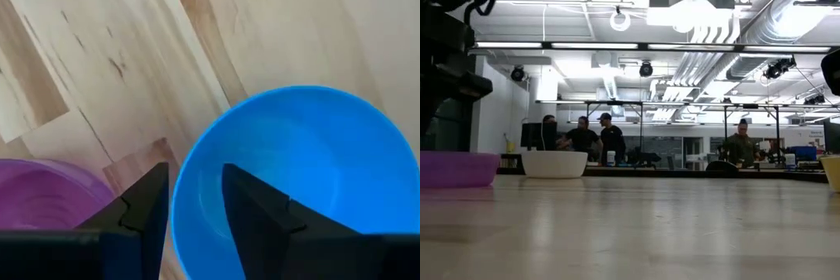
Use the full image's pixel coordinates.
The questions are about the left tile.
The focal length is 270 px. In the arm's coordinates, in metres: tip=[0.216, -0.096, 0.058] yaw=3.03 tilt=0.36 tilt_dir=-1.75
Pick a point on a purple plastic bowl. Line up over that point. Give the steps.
Purple plastic bowl: pixel (7, 198)
Going straight down, the gripper lands at: (190, 167)
Gap right in the image: about -0.109 m
Gap up in the image: about -0.018 m
Image right, in the arm's axes = (cos(yaw), sin(yaw)) = (cos(3.03), sin(3.03)) = (-0.994, 0.111)
Image up, in the arm's axes = (-sin(yaw), cos(yaw)) = (-0.111, -0.994)
Move = gap right * image right + gap up * image up = -0.109 * (-0.994, 0.111) + (-0.018) * (-0.111, -0.994) = (0.110, 0.006) m
Target = tip + move = (0.216, -0.096) + (0.110, 0.006) = (0.326, -0.090) m
Length of the move = sqrt(0.110^2 + 0.006^2) = 0.110 m
Lined up to begin with (within 0.02 m)? 0.110 >= 0.02, so no
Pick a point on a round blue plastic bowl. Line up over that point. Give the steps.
Round blue plastic bowl: pixel (304, 172)
Going straight down, the gripper lands at: (190, 167)
Gap right in the image: about 0.066 m
Gap up in the image: about -0.004 m
Image right, in the arm's axes = (cos(yaw), sin(yaw)) = (cos(3.03), sin(3.03)) = (-0.994, 0.111)
Image up, in the arm's axes = (-sin(yaw), cos(yaw)) = (-0.111, -0.994)
Move = gap right * image right + gap up * image up = 0.066 * (-0.994, 0.111) + (-0.004) * (-0.111, -0.994) = (-0.065, 0.011) m
Target = tip + move = (0.216, -0.096) + (-0.065, 0.011) = (0.151, -0.085) m
Length of the move = sqrt((-0.065)^2 + 0.011^2) = 0.066 m
Lined up to begin with (within 0.02 m)? 0.066 >= 0.02, so no
